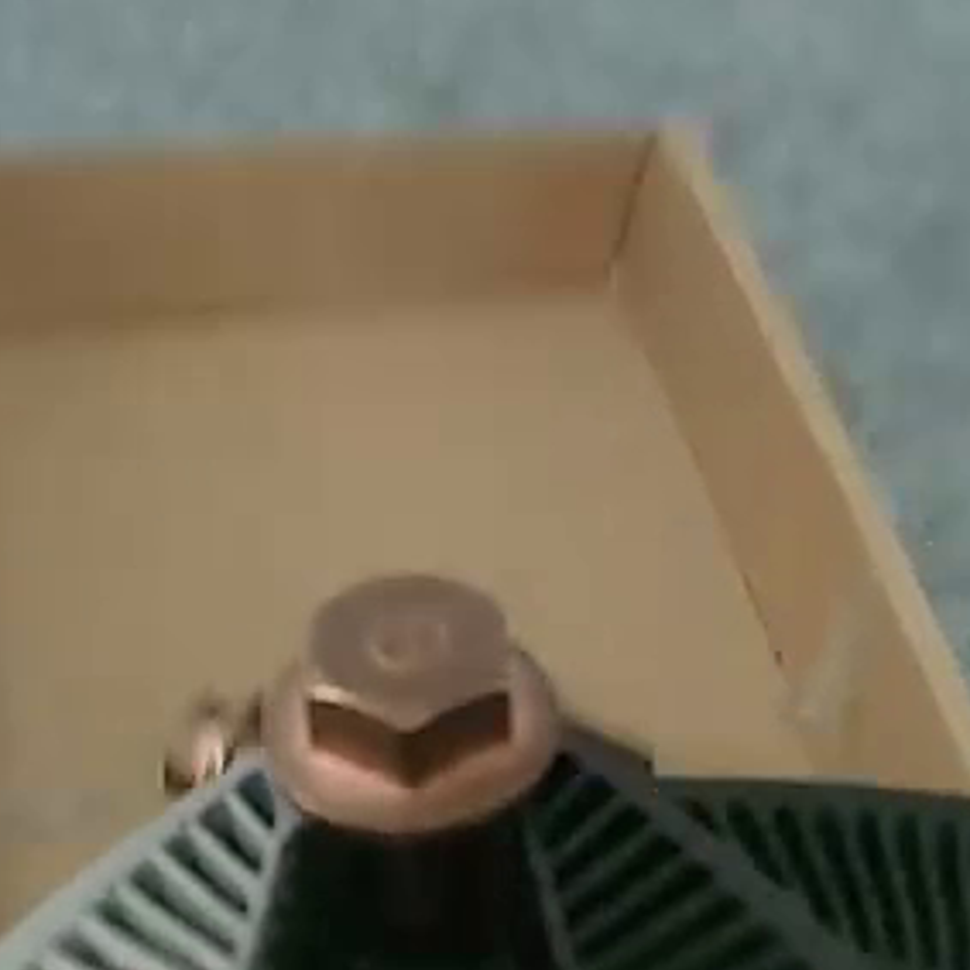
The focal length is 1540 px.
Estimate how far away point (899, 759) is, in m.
0.238
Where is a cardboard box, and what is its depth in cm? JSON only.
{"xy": [155, 395], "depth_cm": 29.5}
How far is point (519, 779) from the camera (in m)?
0.118
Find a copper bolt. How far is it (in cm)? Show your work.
Pixel: (416, 721)
Edges: (276, 774), (521, 651)
Apparent size = sqrt((521 - 276)**2 + (774 - 651)**2) = 274 px
Actual size ~ 2.1 cm
Distance = focal length * actual size / apparent size = 1540 * 2.1 / 274 = 11.8 cm
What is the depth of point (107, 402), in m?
0.293
